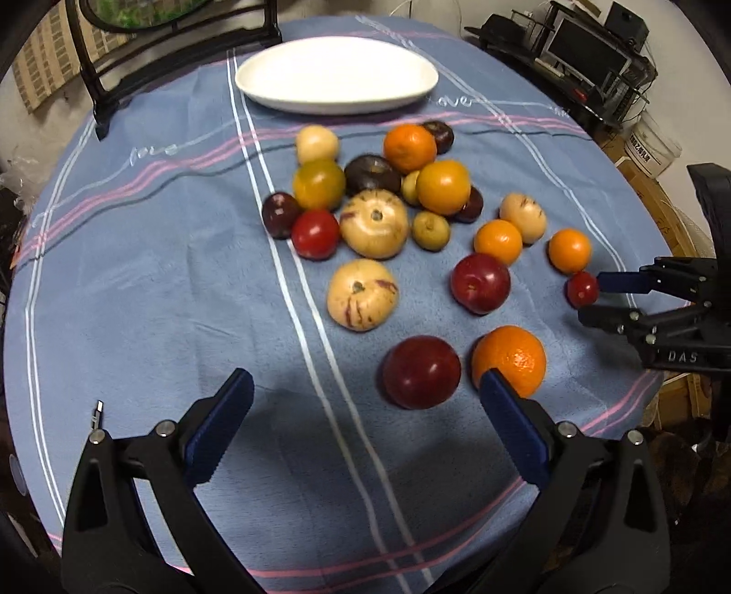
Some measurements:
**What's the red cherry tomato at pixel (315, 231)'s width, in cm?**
3.1 centimeters

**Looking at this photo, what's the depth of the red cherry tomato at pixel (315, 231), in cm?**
16.9 centimeters

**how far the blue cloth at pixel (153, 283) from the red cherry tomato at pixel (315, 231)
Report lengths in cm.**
12.8 centimeters

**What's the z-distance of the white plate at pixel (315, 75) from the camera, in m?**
0.289 meters

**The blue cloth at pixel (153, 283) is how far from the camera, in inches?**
6.4 inches

